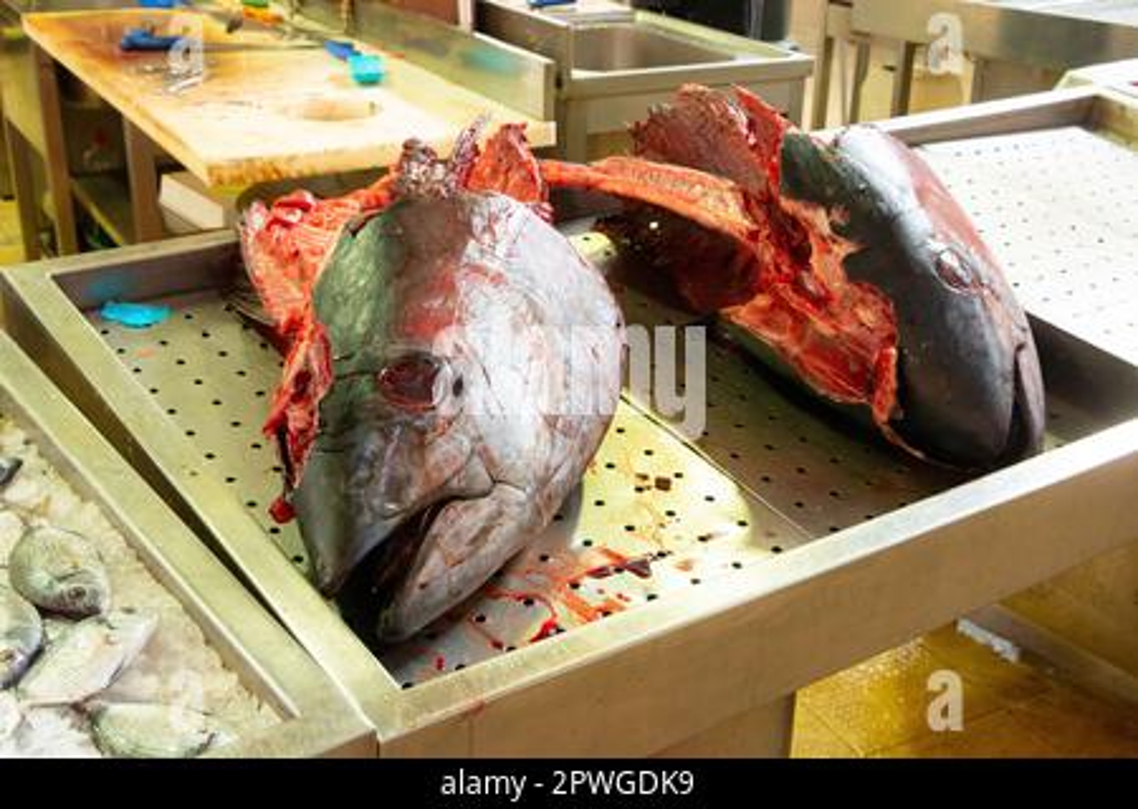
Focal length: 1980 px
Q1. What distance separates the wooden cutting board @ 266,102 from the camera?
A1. Approximately 3.32 m.

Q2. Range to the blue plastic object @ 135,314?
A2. Approximately 2.19 m.

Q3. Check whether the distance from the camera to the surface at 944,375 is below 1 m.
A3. No.

